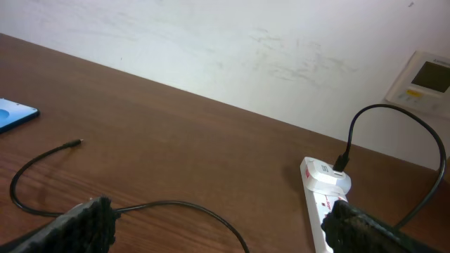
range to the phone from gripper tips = 16.7in
